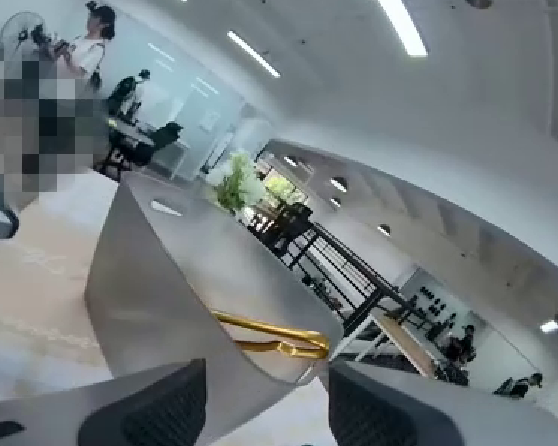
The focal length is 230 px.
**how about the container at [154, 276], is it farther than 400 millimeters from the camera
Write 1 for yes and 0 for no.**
0

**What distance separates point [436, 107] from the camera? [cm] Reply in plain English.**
The range from the camera to point [436, 107] is 291.9 centimeters.

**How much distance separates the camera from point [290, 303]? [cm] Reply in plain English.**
Point [290, 303] appears at a camera distance of 35.0 centimeters.

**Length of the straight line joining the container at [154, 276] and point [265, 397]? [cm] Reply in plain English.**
The distance of the container at [154, 276] from point [265, 397] is about 14.2 centimeters.

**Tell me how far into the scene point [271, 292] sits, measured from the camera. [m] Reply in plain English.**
Relative to the camera, point [271, 292] sits at a depth of 0.368 meters.

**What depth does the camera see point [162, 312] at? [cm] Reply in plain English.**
Seen from the camera, point [162, 312] lies at a depth of 17.5 centimeters.

